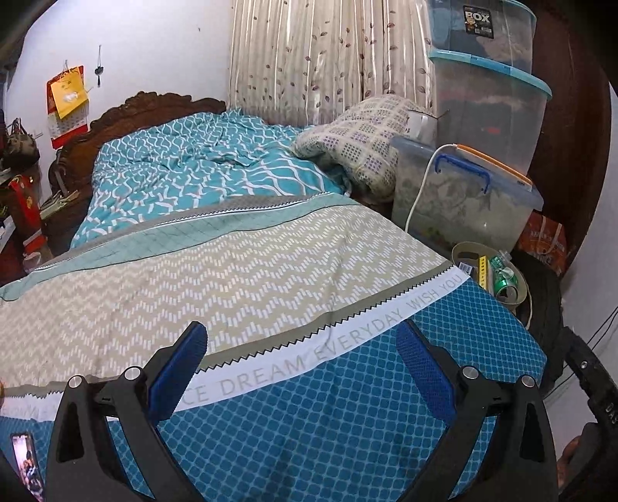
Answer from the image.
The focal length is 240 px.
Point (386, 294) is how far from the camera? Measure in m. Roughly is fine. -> Roughly 0.34 m from the viewpoint.
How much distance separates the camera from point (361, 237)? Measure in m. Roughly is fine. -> The depth is 0.48 m.
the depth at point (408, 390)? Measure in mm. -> It's about 218 mm away.
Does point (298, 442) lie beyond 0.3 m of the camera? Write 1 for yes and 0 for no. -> 0
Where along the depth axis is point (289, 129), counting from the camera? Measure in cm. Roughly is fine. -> Roughly 151 cm.
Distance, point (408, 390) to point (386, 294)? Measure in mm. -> About 158 mm, straight-line.
